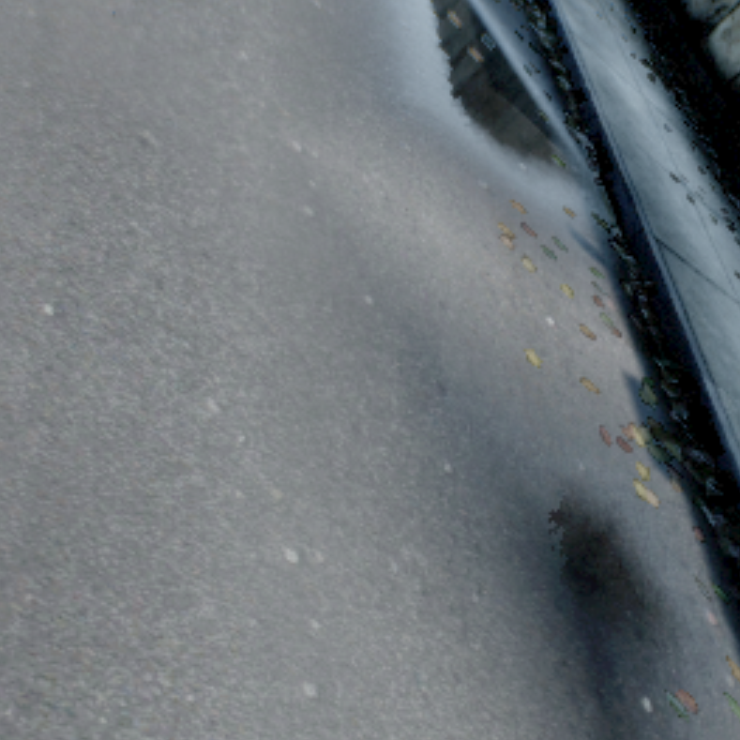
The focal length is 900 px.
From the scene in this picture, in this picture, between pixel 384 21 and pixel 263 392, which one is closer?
pixel 263 392

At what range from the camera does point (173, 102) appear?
450cm

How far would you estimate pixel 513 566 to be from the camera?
13.3ft

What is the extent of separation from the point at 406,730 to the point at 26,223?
7.45 ft

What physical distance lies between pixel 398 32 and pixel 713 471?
4.09m

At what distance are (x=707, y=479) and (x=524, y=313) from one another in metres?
1.77

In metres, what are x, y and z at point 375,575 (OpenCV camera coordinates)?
(0.02, 0.80, 3.41)

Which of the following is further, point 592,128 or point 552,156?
point 592,128

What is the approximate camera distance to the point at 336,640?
3.08m

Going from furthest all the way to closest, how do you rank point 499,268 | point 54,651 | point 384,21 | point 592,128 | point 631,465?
point 592,128, point 384,21, point 499,268, point 631,465, point 54,651

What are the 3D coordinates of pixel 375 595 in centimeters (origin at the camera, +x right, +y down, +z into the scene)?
(2, 86, 334)

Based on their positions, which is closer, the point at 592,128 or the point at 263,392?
the point at 263,392

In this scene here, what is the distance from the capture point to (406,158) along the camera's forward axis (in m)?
5.97

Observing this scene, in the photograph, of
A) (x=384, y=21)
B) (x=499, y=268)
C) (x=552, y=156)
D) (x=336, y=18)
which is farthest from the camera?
(x=552, y=156)

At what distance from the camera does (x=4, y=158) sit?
11.4 feet

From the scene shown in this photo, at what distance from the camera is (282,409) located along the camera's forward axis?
365cm

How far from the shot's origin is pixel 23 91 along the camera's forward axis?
3788mm

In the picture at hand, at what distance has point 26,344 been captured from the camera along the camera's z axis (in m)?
2.98

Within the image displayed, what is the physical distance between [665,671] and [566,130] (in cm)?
592

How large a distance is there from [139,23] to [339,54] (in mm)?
1823

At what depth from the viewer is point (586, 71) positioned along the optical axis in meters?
9.99

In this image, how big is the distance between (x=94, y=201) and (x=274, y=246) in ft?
3.06

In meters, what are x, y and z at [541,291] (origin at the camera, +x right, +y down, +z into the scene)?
(1.16, -0.50, 6.18)
